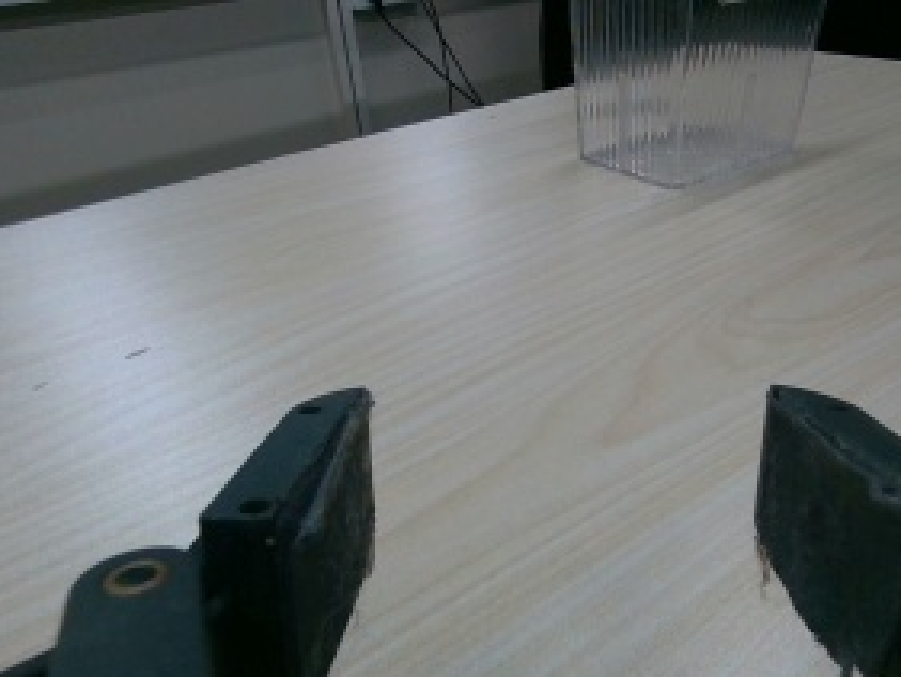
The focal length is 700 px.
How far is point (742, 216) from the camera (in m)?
0.322
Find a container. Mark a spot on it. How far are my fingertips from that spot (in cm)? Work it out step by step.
Where the fingertips would meet: at (572, 431), depth ~ 11.4 cm
Container: at (690, 65), depth ~ 31.7 cm
Ahead = object depth - fingertip depth = 31.7 - 11.4 = 20.3 cm
Right of the fingertips ~ 7.2 cm
Down from the fingertips ~ -15.3 cm
Distance = sqrt(ahead**2 + right**2 + down**2) = sqrt(20.3**2 + 7.2**2 + (-15.3)**2) = 26.4 cm
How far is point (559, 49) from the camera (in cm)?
128.7
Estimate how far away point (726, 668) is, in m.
0.138
